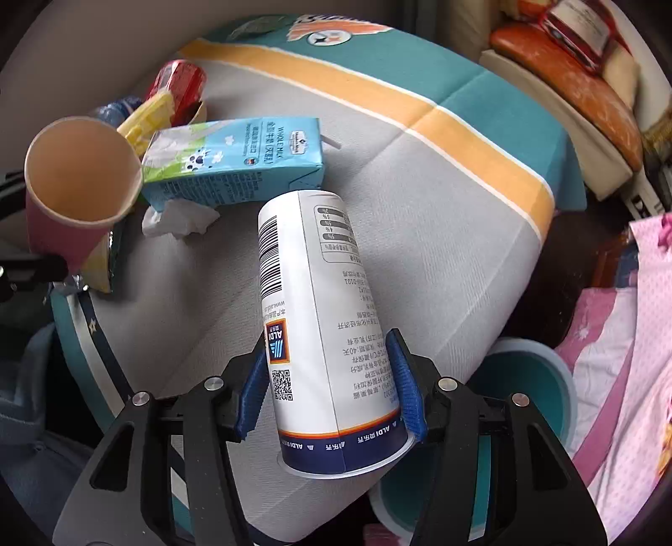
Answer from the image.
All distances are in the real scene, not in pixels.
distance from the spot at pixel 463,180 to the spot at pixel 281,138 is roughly 13 centimeters
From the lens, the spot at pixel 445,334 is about 14 centimeters away.
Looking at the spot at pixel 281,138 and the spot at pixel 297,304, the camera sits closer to the spot at pixel 297,304.
